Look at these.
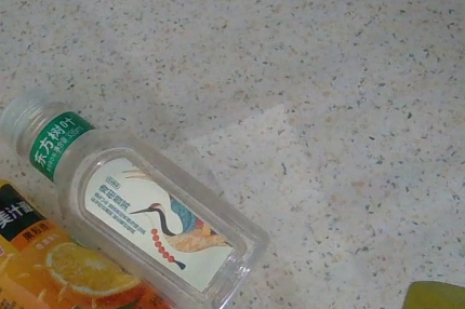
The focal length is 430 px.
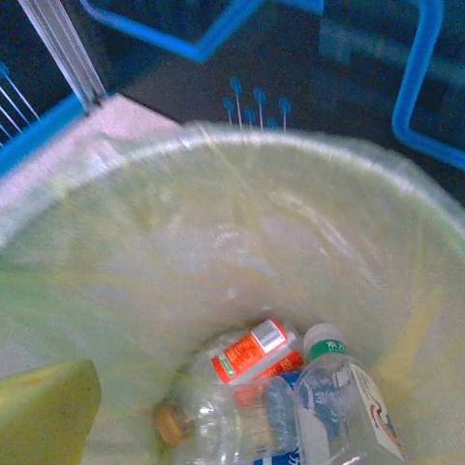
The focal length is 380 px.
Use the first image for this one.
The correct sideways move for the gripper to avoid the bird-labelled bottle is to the right.
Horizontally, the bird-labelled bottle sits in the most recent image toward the right.
